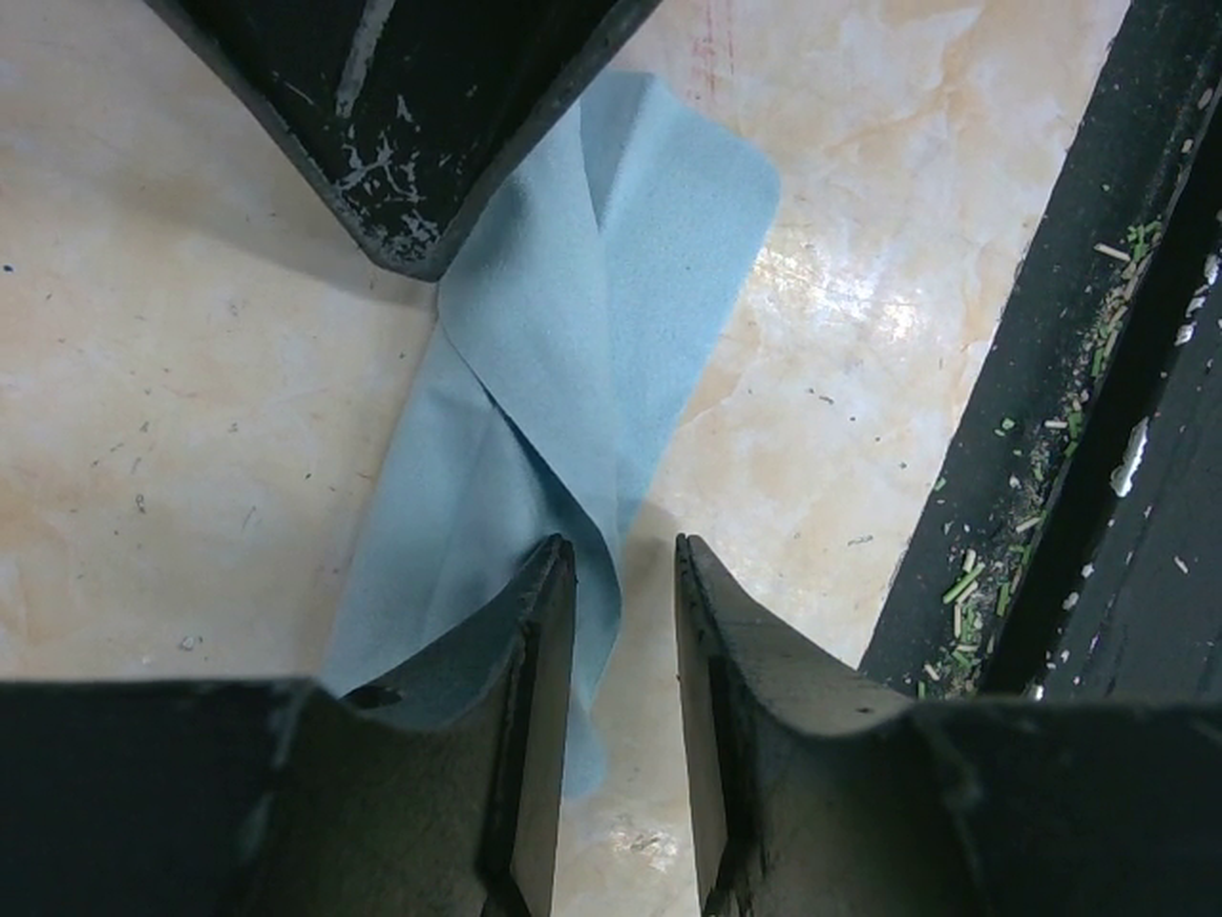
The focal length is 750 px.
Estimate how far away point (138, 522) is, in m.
0.141
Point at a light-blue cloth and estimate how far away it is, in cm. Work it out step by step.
Pixel: (587, 295)
Endpoints: (417, 376), (662, 451)
Apparent size = √((662 - 417)² + (451 - 376)²) = 256 px
Physical size ≈ 5.1 cm
Distance from the camera = focal length × physical size / apparent size = 750 × 5.1 / 256 = 14.9 cm
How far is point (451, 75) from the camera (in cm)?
9.5
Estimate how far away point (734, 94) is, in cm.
15.2
